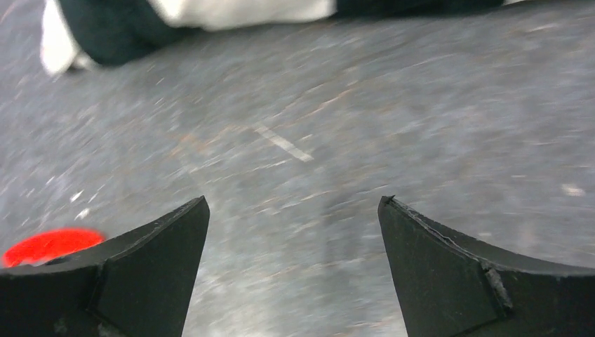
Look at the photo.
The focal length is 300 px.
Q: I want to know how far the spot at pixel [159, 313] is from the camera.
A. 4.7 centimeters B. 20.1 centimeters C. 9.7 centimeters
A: C. 9.7 centimeters
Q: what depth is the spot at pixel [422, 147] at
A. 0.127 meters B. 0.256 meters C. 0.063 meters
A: B. 0.256 meters
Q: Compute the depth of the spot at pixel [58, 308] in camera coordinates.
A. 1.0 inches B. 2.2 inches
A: B. 2.2 inches
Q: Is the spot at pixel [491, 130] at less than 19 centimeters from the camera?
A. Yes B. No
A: B. No
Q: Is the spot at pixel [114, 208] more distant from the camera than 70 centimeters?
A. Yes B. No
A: B. No
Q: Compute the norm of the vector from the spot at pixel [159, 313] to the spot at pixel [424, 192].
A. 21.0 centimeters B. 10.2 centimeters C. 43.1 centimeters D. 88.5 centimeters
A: A. 21.0 centimeters
